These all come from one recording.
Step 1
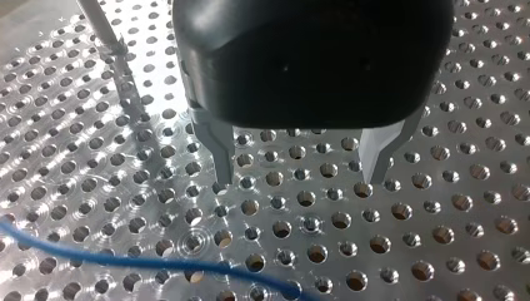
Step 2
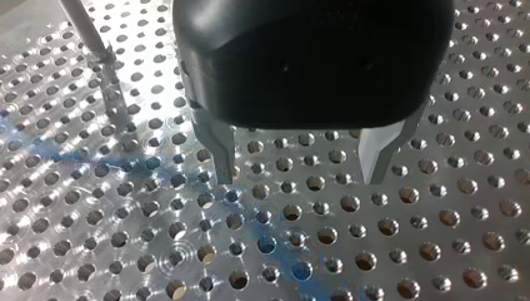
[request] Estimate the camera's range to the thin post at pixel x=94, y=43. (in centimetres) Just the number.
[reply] 25.6
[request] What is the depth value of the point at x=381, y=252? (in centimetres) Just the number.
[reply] 17.1
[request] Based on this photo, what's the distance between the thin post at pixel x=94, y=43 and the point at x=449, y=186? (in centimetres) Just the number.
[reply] 23.5
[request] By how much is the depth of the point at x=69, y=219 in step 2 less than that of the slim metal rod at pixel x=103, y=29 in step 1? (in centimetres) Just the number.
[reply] 5.8
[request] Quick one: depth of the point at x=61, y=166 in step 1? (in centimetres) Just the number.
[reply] 21.7
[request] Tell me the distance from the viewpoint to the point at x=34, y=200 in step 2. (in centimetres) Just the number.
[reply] 20.6
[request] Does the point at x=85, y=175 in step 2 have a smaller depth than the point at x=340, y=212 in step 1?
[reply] nope
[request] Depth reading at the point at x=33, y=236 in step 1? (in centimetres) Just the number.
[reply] 19.4
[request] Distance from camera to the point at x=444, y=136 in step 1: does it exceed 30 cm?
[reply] nope
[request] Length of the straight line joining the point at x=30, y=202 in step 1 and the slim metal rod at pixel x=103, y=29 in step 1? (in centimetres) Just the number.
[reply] 12.2
